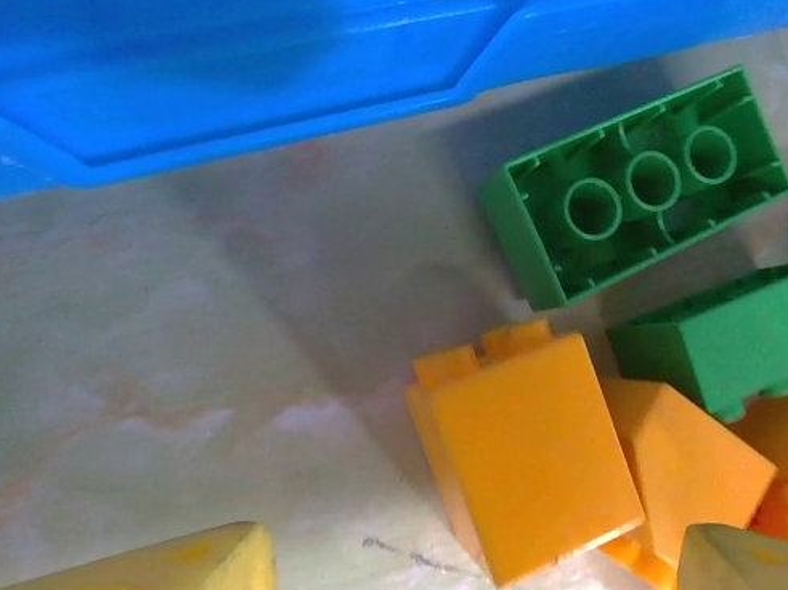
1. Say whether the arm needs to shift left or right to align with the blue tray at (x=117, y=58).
Left.
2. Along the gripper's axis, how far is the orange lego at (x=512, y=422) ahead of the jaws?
Around 0.9 inches to go.
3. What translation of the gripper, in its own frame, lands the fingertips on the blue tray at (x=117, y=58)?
It's 1.8 inches left, 2.5 inches up and 0.6 inches forward in the gripper's frame.
